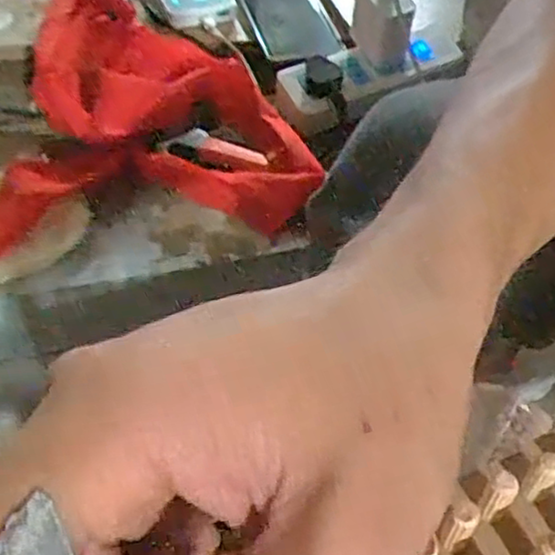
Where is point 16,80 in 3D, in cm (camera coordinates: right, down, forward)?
(-25.1, -19.0, 69.1)

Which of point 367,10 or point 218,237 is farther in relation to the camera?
point 367,10

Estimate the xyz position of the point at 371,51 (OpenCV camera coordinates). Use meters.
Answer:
(0.087, -0.210, 0.651)

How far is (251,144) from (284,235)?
0.11 m

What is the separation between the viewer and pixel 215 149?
57.4cm

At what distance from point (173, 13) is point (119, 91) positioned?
0.612ft

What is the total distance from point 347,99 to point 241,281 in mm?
206

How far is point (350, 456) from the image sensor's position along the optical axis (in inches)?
4.84

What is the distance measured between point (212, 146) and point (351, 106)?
136 millimetres

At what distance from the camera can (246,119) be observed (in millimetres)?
596

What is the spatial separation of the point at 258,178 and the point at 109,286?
134 millimetres

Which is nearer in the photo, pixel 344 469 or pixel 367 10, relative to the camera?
pixel 344 469

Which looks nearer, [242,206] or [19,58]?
[242,206]

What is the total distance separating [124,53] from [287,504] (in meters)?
0.54

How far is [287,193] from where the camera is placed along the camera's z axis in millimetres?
520

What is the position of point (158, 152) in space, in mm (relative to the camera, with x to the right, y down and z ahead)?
(-92, -96, 547)

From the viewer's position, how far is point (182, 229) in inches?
20.68

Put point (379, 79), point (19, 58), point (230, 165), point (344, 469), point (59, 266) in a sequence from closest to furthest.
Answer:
point (344, 469) < point (59, 266) < point (230, 165) < point (379, 79) < point (19, 58)

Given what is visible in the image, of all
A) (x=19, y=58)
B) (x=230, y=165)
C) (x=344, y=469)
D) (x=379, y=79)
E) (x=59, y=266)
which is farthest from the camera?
(x=19, y=58)

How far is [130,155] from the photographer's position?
1.768ft

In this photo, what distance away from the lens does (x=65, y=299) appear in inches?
19.40

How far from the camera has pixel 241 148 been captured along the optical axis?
1.911 feet

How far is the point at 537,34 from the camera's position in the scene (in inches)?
9.96
